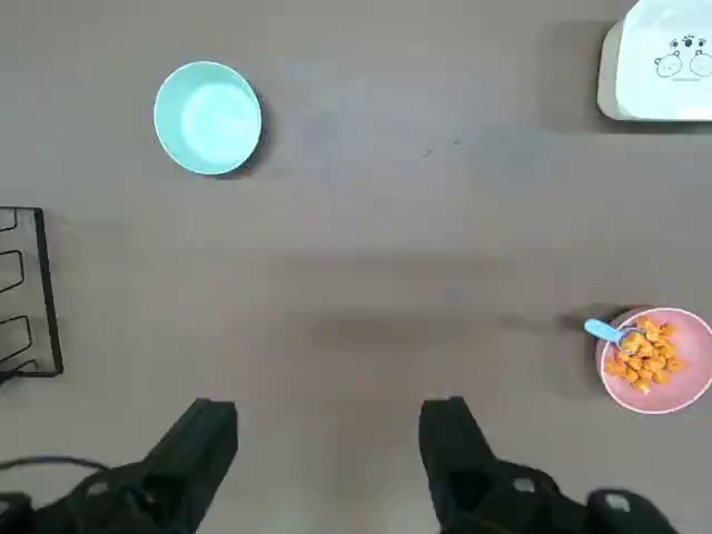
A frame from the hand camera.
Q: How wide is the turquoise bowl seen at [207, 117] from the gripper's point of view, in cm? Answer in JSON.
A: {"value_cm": 11.7}
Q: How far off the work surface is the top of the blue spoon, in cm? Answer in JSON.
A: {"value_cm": 7.1}
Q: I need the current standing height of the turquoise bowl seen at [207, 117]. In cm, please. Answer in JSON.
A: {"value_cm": 3.5}
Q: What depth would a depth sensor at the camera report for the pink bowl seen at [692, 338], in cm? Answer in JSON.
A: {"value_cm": 52.1}
